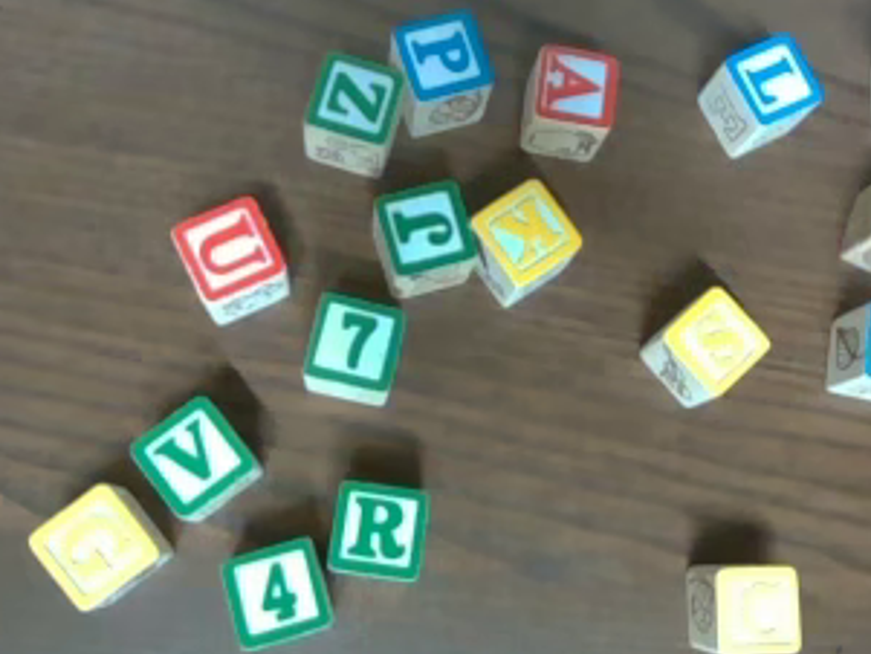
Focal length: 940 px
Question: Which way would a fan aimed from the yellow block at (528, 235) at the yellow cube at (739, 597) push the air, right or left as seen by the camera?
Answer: right

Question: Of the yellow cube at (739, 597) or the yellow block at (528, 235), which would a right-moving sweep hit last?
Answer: the yellow cube

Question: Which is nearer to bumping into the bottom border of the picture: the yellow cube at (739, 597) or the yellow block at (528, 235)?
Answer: the yellow cube

